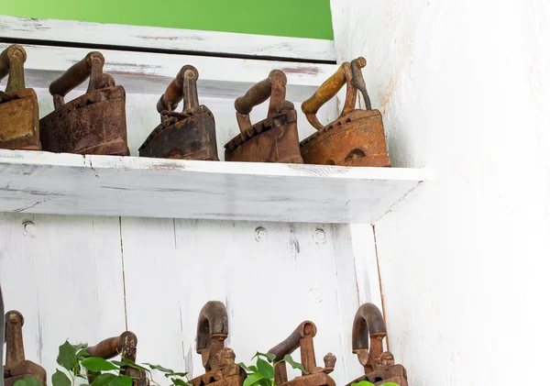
### Distance of the point at 164,275 from the lens (meters)?
2.69 meters.

### Range to the green leaf near 97,364 (meters)?
2.26 meters.

### Please tell me the depth of the rusty iron near 348,126 as seen from the camera. Report lengths in meters.
2.54 meters.

### Find the distance between the wooden handle near 77,74 and the camera. Report lengths in meters.
2.52 meters.

### the camera and the point at 420,306 more than 2 meters apart?
Yes.

### What distance is the point at 360,261 from the camera at (meters)?
2.72 meters.

### Please tell me the depth of the point at 2,130 as seen from the camera. Report lengths in meters.
2.37 meters.

